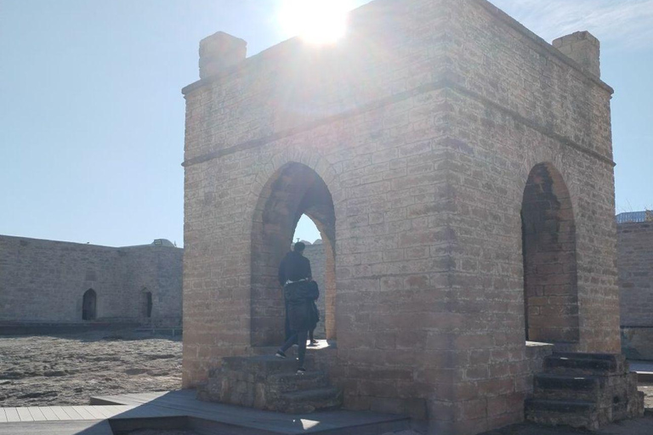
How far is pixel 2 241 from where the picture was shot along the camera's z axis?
80.3ft

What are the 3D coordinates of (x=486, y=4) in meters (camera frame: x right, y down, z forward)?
(1.91, -2.54, 8.42)

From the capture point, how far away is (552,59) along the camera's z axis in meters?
9.88

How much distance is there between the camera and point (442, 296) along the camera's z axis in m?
7.27

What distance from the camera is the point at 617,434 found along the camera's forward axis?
24.8 ft

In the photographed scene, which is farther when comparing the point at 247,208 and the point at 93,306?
the point at 93,306

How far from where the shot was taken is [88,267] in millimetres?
27344

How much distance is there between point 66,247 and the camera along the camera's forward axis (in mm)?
26625

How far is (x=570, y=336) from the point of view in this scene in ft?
31.4

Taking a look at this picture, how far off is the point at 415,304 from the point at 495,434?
5.14 feet

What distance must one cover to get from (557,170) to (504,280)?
7.54 ft

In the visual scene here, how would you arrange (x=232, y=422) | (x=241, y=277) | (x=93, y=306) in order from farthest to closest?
(x=93, y=306), (x=241, y=277), (x=232, y=422)

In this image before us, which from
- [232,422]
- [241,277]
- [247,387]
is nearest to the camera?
[232,422]

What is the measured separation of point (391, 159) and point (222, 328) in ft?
12.1

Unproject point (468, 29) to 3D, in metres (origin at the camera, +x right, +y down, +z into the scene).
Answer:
(1.63, -2.16, 8.11)

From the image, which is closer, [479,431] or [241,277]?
[479,431]

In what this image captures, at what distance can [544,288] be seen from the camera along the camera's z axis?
32.4ft

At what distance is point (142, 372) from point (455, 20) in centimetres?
951

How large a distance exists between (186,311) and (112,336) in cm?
1274

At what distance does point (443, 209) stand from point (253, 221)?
3217 mm

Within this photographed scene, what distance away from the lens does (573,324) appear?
957cm

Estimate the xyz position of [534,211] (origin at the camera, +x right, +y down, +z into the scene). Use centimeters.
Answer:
(296, -8, 1006)

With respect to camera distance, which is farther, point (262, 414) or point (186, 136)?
point (186, 136)
